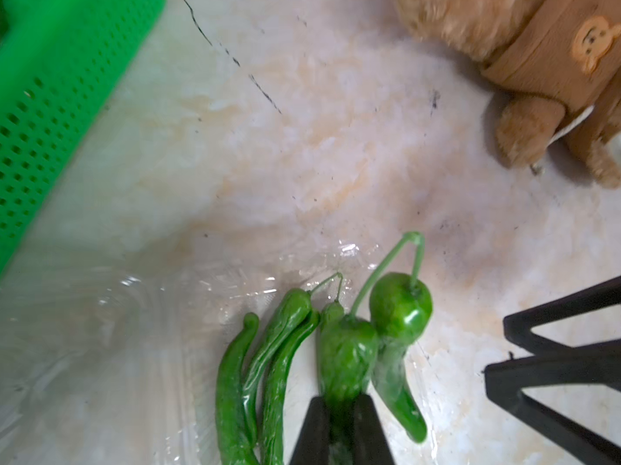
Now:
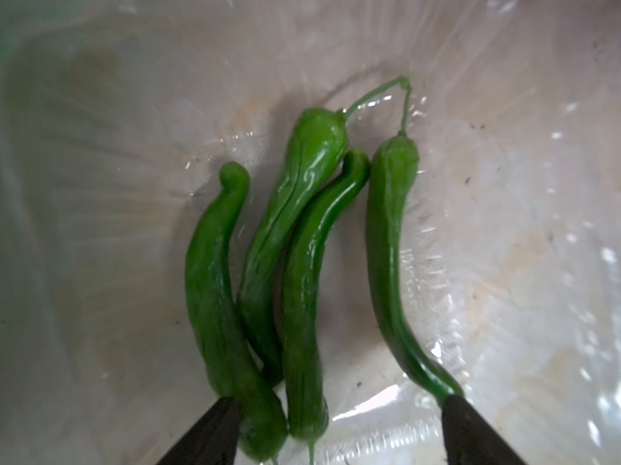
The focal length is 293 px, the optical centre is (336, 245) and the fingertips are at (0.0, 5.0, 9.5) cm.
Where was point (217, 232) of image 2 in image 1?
[239, 352]
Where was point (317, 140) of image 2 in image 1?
[296, 306]
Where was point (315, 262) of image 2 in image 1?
[286, 368]
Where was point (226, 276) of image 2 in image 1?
[240, 376]
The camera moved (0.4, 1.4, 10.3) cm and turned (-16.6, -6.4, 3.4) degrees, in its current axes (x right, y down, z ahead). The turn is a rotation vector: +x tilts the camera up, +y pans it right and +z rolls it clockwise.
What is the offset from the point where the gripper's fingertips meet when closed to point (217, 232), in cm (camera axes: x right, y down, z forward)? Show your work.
Same point in image 1: (239, 352)
Lens distortion: small
Without the rotation = (239, 352) rotated by (16.6, 6.4, -3.4) degrees = (282, 265)
Shift in x = 282 − 217 = 65 px
Pixels from centre = 282 − 336 = -54 px
Depth = (focal length × move right − pixels from centre × move ahead) ÷ shift = (293 × 0.4 − (-54) × 10.3) ÷ 65 = (117.2 − (-556.2)) ÷ 65 = 673.4 ÷ 65 = 10.4 cm
Right of the camera = (x − centre x) × depth ÷ focal length = (217 − 336) × 10.4 ÷ 293 = -4.2 cm
Down from the camera = (y − centre y) × depth ÷ focal length = (232 − 245) × 10.4 ÷ 293 = -0.5 cm
Offset = (right, down, depth) − fingertips = (-4.2, -0.5, 10.4) − (0.0, 5.0, 9.5) = (-4.2, -5.5, 0.9) cm
Between the fingers? no
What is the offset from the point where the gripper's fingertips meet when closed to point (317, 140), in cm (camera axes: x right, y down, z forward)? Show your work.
Same point in image 1: (296, 306)
Lens distortion: small, but non-square pixels can throw off triangulation
Estimated depth ≈ 10.0 cm
Right of the camera ≈ -0.6 cm
Down from the camera ≈ -3.3 cm
Offset = (right, down, depth) − fingertips = (-0.6, -3.3, 10.0) − (0.0, 5.0, 9.5) = (-0.6, -8.3, 0.5) cm
Between the fingers? no
